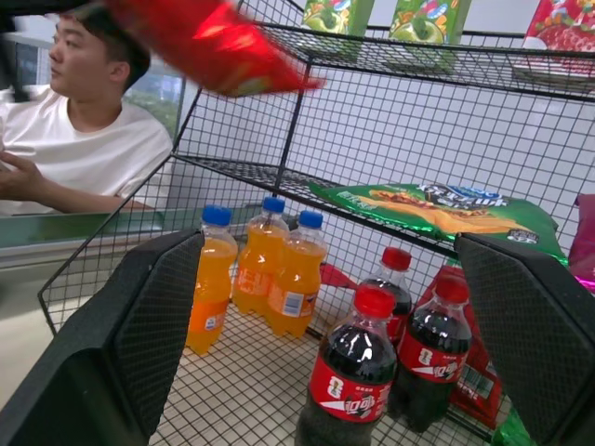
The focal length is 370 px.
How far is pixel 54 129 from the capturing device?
0.88 metres

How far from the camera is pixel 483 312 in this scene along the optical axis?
0.09 metres

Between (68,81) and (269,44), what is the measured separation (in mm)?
863

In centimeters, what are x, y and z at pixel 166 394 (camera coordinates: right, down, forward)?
(-2.7, 3.5, 7.5)

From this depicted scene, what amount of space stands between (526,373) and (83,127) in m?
1.05

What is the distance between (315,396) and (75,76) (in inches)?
34.00

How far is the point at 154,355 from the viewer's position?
70 millimetres

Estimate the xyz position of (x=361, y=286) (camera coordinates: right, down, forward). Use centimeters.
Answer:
(5.3, 5.0, 29.4)

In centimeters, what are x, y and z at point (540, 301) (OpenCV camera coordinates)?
(4.5, 1.4, 6.7)

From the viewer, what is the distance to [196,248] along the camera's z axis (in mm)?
96

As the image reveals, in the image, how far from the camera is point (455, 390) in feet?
1.35

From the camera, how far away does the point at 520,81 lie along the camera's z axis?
1.196ft

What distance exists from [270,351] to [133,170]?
73.7 cm

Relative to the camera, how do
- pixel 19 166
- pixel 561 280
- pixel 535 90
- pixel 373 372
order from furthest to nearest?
pixel 19 166 → pixel 535 90 → pixel 373 372 → pixel 561 280

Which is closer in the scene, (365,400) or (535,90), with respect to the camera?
(365,400)

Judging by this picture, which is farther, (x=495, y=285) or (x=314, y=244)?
(x=314, y=244)

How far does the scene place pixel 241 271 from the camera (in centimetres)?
49.4

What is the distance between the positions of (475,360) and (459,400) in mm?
48

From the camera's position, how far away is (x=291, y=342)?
1.500 feet

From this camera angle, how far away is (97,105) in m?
0.89

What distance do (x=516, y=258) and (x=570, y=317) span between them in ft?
0.06

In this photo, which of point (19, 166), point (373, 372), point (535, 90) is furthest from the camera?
point (19, 166)
